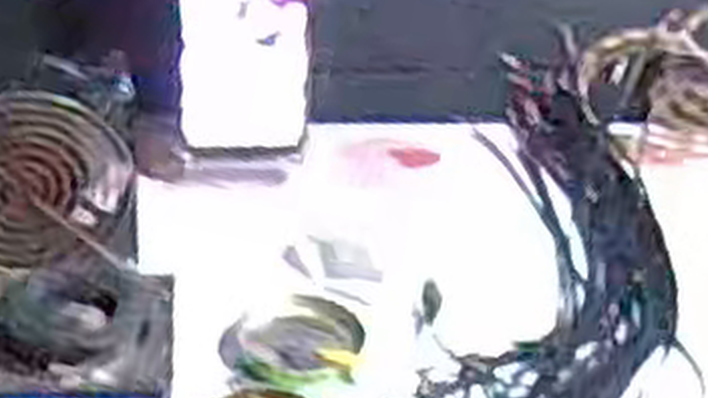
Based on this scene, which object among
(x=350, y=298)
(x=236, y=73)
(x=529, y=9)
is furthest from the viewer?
(x=529, y=9)

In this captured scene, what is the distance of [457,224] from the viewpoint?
83.6 centimetres

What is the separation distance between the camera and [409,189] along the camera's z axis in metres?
0.872

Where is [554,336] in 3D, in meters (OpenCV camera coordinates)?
(0.099, 0.068, 0.731)

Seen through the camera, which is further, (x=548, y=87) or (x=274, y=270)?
(x=548, y=87)

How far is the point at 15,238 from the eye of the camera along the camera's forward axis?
30.06 inches

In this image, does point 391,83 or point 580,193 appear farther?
point 391,83

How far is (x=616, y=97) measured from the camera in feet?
3.025

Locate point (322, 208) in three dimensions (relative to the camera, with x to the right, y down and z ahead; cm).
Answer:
(-1.8, 0.5, 84.6)

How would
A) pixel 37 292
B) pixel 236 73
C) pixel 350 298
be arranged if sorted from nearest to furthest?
1. pixel 37 292
2. pixel 350 298
3. pixel 236 73

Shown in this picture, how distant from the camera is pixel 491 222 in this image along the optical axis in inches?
32.92

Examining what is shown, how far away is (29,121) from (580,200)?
0.316 meters

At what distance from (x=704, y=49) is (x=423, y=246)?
232mm

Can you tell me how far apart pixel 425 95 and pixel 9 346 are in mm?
384

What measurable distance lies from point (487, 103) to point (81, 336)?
0.376 meters

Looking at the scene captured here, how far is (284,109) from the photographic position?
2.763 ft

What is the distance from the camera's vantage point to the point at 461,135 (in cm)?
92.7

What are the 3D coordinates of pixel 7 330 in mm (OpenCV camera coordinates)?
(-158, 60, 653)

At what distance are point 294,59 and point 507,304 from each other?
19.1 centimetres

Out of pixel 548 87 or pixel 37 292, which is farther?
pixel 548 87

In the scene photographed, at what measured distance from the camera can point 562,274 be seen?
78.5 centimetres

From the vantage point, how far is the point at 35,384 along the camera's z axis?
0.634 meters

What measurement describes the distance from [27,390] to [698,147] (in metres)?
0.473
